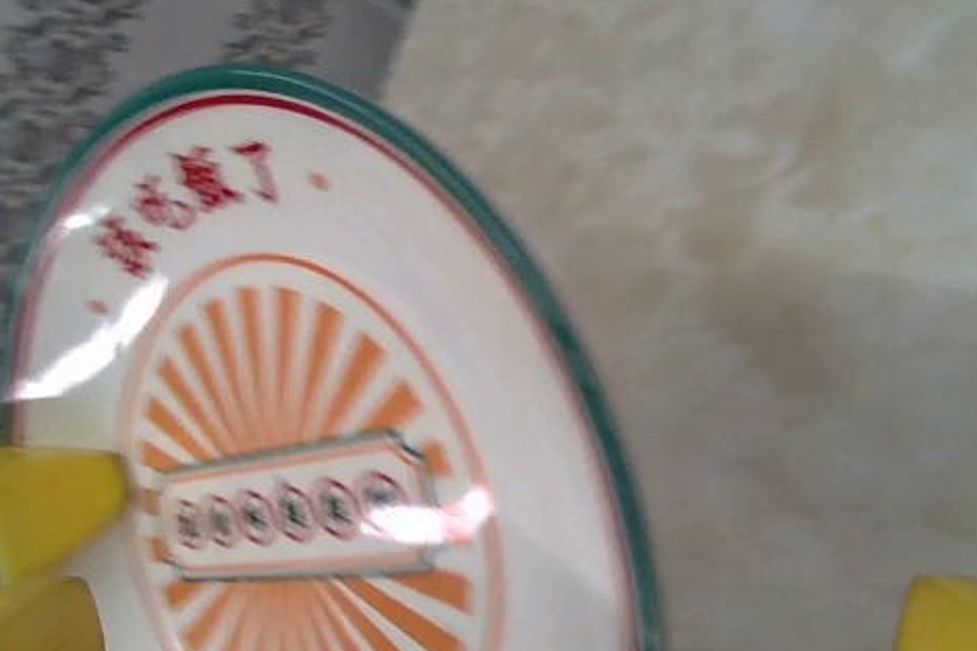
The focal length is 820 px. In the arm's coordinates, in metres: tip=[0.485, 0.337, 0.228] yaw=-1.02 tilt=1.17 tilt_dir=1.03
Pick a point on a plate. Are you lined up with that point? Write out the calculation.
Plate: at (310, 469)
Spot straight below the gripper: (675, 641)
Offset right in the image ≈ -0.081 m
Offset up in the image ≈ 0.042 m
Image right, in the arm's axes = (cos(yaw), sin(yaw)) = (cos(-1.02), sin(-1.02)) = (0.523, -0.852)
Image up, in the arm's axes = (-sin(yaw), cos(yaw)) = (0.852, 0.523)
Move = offset right · image right + offset up · image up = -0.081 · (0.523, -0.852) + 0.042 · (0.852, 0.523) = (-0.007, 0.091) m
New position = tip + move = (0.485, 0.337) + (-0.007, 0.091) = (0.478, 0.428) m
Distance to move = √((-0.007)² + 0.091²) = 0.091 m
Lined up (within 0.02 m)? 0.091 ≥ 0.02, so no
